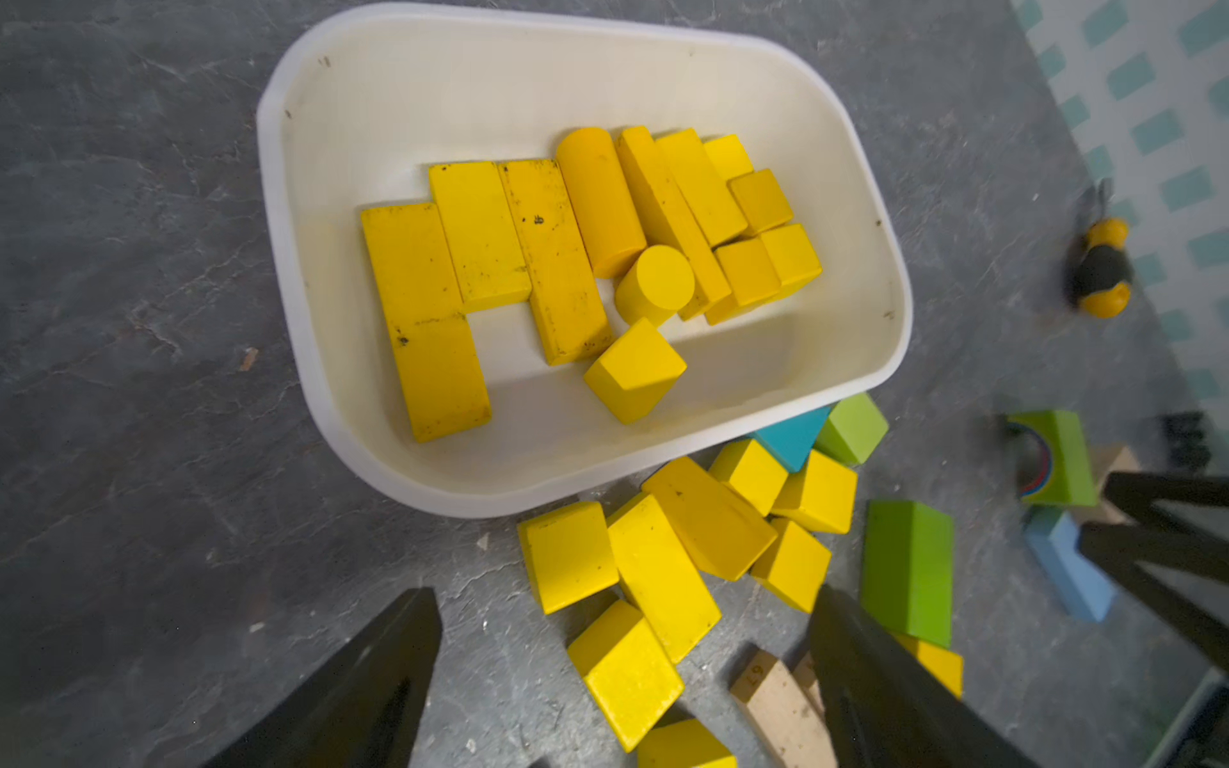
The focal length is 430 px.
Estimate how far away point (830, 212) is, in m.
0.225
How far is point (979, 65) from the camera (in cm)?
41.3
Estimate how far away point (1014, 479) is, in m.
0.295
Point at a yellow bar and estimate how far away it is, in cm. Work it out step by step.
Position in the image: (662, 584)
Opposite edges: (629, 595), (691, 560)
Apparent span = sqrt((691 - 629)**2 + (595 - 560)**2) = 71 px
Actual span ~ 3.0 cm
Distance = focal length * actual span / apparent span = 430 * 3.0 / 71 = 18.2 cm
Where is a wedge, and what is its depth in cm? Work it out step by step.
Position in the image: (708, 518)
Opposite edges: (681, 542), (732, 491)
Apparent span = sqrt((732 - 681)**2 + (542 - 491)**2) = 72 px
Actual span ~ 3.1 cm
Distance = focal length * actual span / apparent span = 430 * 3.1 / 72 = 18.5 cm
